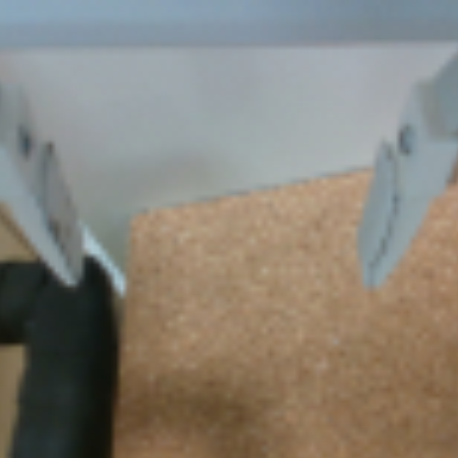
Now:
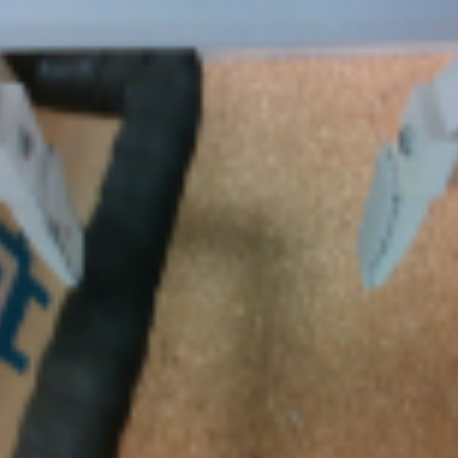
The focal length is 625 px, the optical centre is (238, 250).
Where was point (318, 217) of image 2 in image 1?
[276, 367]
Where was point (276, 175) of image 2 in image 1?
[224, 327]
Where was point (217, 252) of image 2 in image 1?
[175, 431]
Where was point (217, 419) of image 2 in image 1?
out of view
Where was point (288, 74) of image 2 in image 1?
[216, 214]
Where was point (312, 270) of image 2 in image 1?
[282, 432]
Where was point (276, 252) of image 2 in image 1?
[239, 418]
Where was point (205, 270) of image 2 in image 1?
[165, 455]
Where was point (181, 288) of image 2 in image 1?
out of view
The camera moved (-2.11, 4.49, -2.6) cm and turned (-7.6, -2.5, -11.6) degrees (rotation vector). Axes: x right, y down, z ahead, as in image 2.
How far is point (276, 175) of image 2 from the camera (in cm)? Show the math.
In image 1: (224, 327)
Lens distortion: small
Without the rotation = (224, 327) rotated by (7.6, 2.5, 11.6) degrees = (244, 243)
Shift in y = 243 - 175 = 68 px
Pixels from centre = 243 - 250 = -7 px
Depth = (focal length * move down - pixels from centre * move ahead) / shift = (625 * 4.49 - (-7) * (-2.6)) / 68 = (2806.25 - 18.2) / 68 = 2788.05 / 68 = 41.0 cm
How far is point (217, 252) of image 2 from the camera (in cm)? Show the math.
In image 1: (175, 431)
Lens distortion: small
Without the rotation = (175, 431) rotated by (7.6, 2.5, 11.6) degrees = (178, 331)
Shift in y = 331 - 252 = 79 px
Pixels from centre = 331 - 250 = 81 px
Depth = (focal length * move down - pixels from centre * move ahead) / shift = (625 * 4.49 - 81 * (-2.6)) / 79 = (2806.25 - (-210.6)) / 79 = 3016.85 / 79 = 38.2 cm
